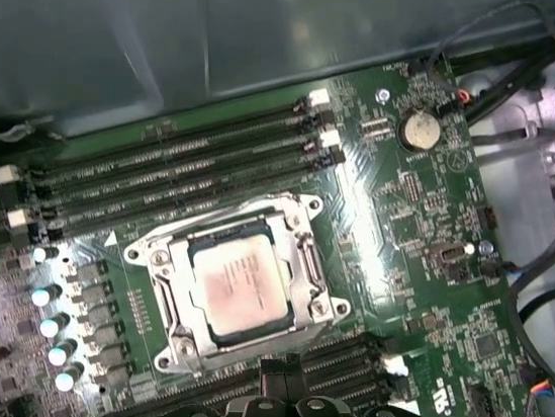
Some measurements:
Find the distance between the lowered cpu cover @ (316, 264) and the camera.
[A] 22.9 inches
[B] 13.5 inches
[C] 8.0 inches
C
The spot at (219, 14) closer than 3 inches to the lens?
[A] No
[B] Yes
A
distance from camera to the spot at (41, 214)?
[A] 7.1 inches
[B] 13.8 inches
A
